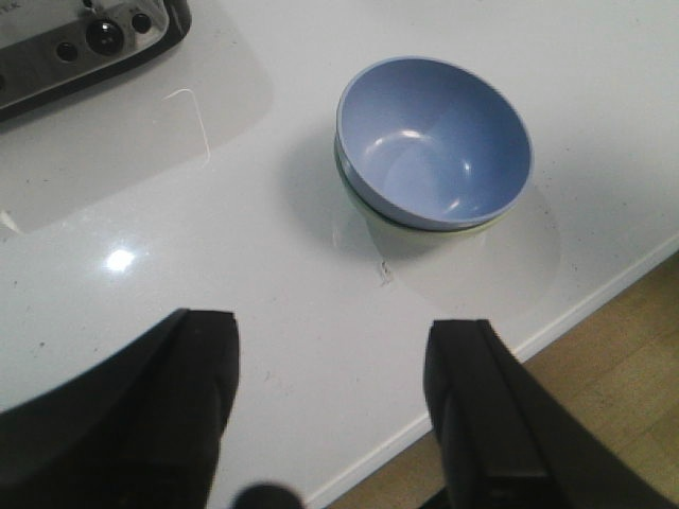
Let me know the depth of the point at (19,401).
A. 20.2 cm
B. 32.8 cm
B.
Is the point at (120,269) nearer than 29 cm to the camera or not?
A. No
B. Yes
A.
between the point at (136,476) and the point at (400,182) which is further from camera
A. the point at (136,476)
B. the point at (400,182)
B.
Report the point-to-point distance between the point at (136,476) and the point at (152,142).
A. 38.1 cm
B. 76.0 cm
A.
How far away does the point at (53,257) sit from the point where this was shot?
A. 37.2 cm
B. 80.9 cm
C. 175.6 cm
A.
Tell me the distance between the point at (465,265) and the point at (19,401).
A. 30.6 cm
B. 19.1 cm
A.
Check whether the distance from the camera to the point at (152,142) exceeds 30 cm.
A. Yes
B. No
A.
